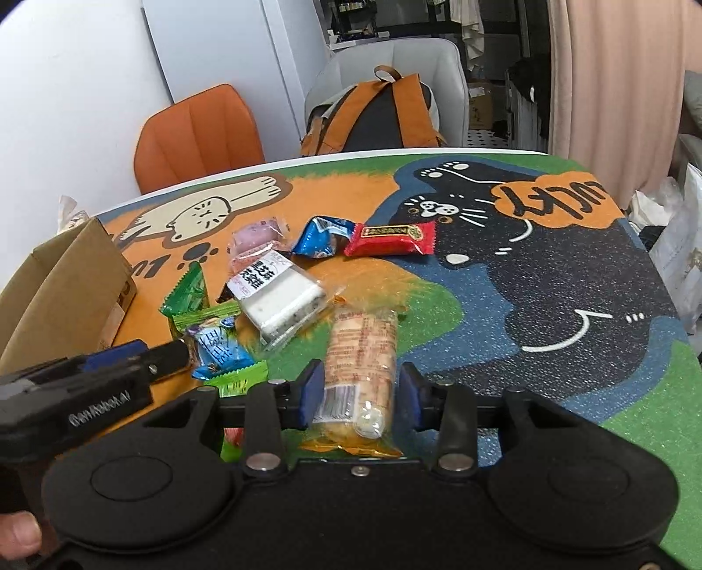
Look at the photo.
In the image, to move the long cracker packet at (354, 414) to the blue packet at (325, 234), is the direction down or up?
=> up
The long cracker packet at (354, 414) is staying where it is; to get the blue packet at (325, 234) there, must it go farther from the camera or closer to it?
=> closer
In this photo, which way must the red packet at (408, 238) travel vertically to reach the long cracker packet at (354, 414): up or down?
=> down
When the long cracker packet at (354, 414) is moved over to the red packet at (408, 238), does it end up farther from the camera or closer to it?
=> farther
